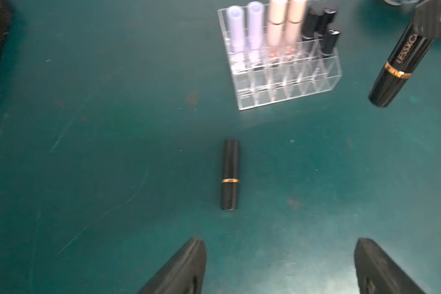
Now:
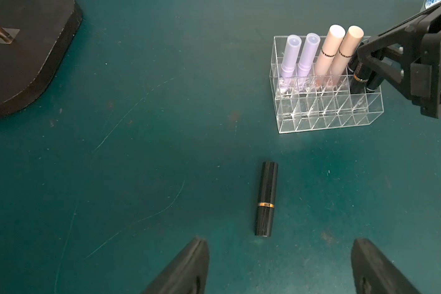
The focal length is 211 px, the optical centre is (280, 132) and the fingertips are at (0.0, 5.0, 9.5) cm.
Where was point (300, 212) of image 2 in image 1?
[265, 182]
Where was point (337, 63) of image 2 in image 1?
[288, 31]
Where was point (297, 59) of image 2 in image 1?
[245, 32]
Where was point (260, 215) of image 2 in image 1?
[225, 191]
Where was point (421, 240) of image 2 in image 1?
[383, 193]
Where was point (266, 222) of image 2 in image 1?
[232, 197]
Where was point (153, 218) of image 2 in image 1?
[120, 208]
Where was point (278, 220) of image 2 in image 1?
[244, 193]
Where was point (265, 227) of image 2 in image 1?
[230, 201]
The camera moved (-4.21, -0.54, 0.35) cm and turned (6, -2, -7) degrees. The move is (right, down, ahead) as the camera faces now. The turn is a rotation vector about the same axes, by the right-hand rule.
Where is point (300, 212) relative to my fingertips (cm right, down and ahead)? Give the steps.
Same point in image 1: (265, 182)
Lens distortion: small
Without the rotation = (265, 182) rotated by (-6, 2, 7) degrees = (265, 204)
Shift in x = 265 - 300 = -35 px
Pixels from centre = 265 - 280 = -15 px
Depth = (focal length * move right - pixels from centre * move ahead) / shift = (211 * (-4.21) - (-15) * 0.35) / (-35) = (-888.31 - (-5.25)) / (-35) = -883.06 / (-35) = 25.2 cm
Right of the camera ~ 2.4 cm
Down from the camera ~ 9.0 cm
From the fingertips = (right, down, depth) - fingertips = (2.4, 9.0, 25.2) - (0.0, 5.0, 9.5) = (2.4, 4.0, 15.7) cm
Between the fingers? no
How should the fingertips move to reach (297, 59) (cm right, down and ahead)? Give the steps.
Same point in image 1: (245, 32)
Lens distortion: small
Without the rotation = (245, 32) rotated by (-6, 2, 7) degrees = (264, 55)
Shift in x = 264 - 297 = -33 px
Pixels from centre = 264 - 280 = -16 px
Depth = (focal length * move right - pixels from centre * move ahead) / shift = (211 * (-4.21) - (-16) * 0.35) / (-33) = (-888.31 - (-5.6)) / (-33) = -882.71 / (-33) = 26.7 cm
Right of the camera ~ 2.2 cm
Down from the camera ~ -8.6 cm
From the fingertips = (right, down, depth) - fingertips = (2.2, -8.6, 26.7) - (0.0, 5.0, 9.5) = (2.2, -13.6, 17.2) cm
Between the fingers? no
